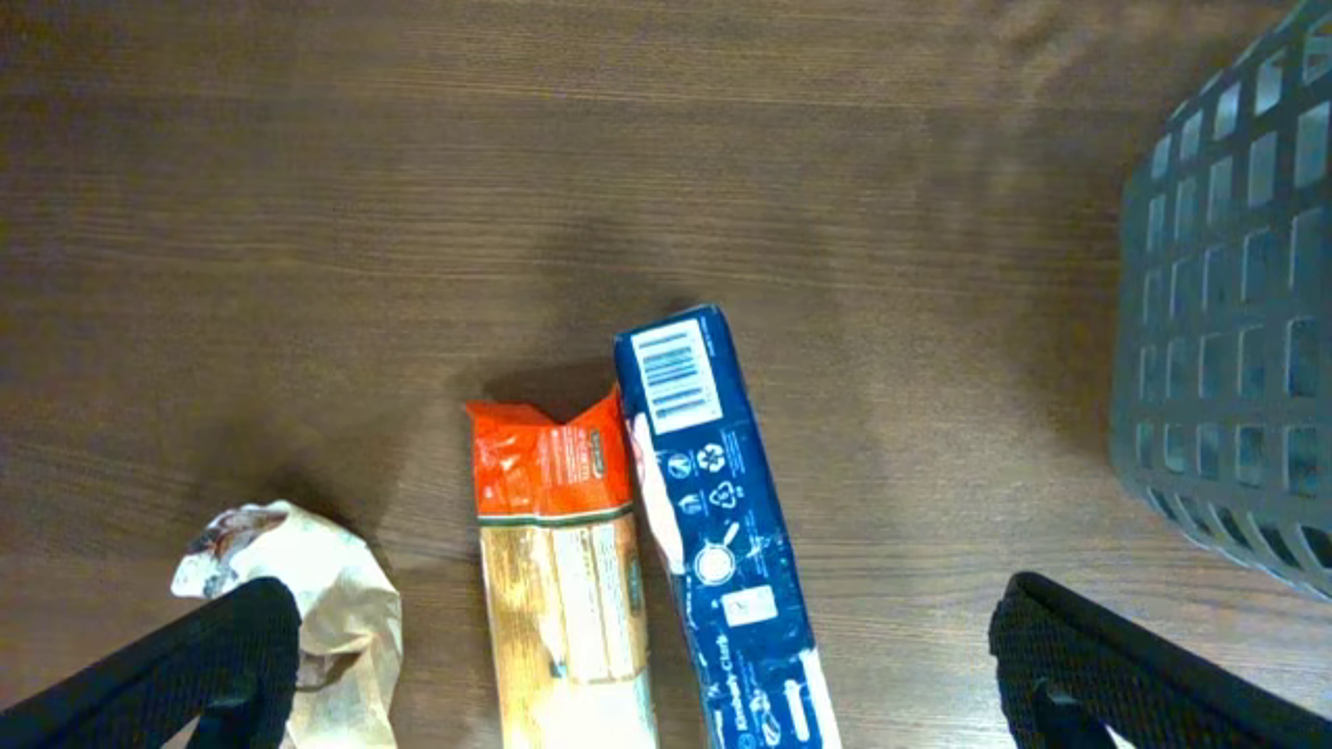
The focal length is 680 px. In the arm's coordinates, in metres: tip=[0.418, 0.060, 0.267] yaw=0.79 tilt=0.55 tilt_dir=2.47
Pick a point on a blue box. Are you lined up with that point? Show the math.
Blue box: at (710, 492)
Where the gripper would land: (697, 494)
Gap right in the picture: about 0.005 m
Gap up in the picture: about 0.001 m
Picture right, in the arm's axes = (cos(yaw), sin(yaw)) = (cos(0.79), sin(0.79)) = (0.704, 0.710)
Picture up, in the arm's axes = (-sin(yaw), cos(yaw)) = (-0.710, 0.704)
Move = gap right * picture right + gap up * picture up = 0.005 * (0.704, 0.710) + 0.001 * (-0.710, 0.704) = (0.003, 0.004) m
Goal = tip + move = (0.418, 0.060) + (0.003, 0.004) = (0.421, 0.064) m
Length of the move = sqrt(0.003^2 + 0.004^2) = 0.005 m
Lined up (within 0.02 m)? 0.005 < 0.02, so yes
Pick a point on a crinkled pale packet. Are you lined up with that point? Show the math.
Crinkled pale packet: at (261, 541)
Where the gripper would land: (697, 494)
Gap right in the picture: about -0.217 m
Gap up in the picture: about -0.029 m
Picture right, in the arm's axes = (cos(yaw), sin(yaw)) = (cos(0.79), sin(0.79)) = (0.704, 0.710)
Picture up, in the arm's axes = (-sin(yaw), cos(yaw)) = (-0.710, 0.704)
Move = gap right * picture right + gap up * picture up = -0.217 * (0.704, 0.710) + (-0.029) * (-0.710, 0.704) = (-0.132, -0.174) m
Goal = tip + move = (0.418, 0.060) + (-0.132, -0.174) = (0.286, -0.114) m
Length of the move = sqrt((-0.132)^2 + (-0.174)^2) = 0.218 m
Lined up (within 0.02 m)? 0.218 >= 0.02, so no
